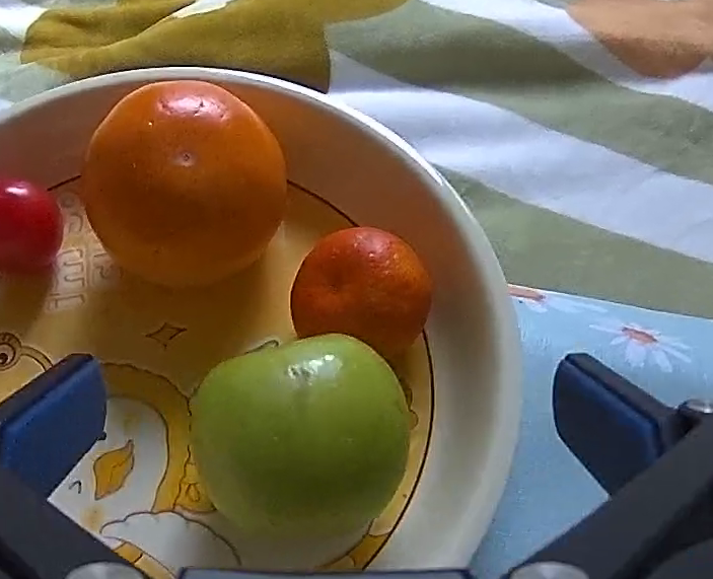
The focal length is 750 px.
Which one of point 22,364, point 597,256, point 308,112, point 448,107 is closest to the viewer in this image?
point 22,364

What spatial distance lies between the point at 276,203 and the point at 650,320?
141mm

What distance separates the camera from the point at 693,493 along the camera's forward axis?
75 millimetres

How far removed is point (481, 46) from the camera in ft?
1.752

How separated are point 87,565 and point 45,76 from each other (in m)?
0.515

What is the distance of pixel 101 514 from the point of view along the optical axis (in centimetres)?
19.5

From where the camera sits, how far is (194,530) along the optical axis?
0.195m

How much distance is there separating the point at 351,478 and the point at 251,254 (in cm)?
7.7

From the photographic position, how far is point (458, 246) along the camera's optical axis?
0.210 meters

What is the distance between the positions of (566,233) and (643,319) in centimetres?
22.9

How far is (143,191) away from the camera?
19.7cm

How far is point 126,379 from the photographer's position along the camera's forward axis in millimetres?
215

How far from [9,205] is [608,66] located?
47.4 cm

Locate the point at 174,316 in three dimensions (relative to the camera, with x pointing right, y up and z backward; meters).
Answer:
(-0.055, -0.009, -0.226)

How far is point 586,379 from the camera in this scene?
0.124 m

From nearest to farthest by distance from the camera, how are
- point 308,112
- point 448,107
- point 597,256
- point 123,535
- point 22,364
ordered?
point 123,535, point 22,364, point 308,112, point 597,256, point 448,107

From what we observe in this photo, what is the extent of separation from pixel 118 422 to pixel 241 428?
0.058m

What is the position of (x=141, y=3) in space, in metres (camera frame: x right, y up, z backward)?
(-0.182, 0.239, -0.588)

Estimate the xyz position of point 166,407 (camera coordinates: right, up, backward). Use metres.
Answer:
(-0.054, -0.035, -0.212)

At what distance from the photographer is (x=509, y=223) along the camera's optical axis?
480mm

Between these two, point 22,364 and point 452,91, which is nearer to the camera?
point 22,364
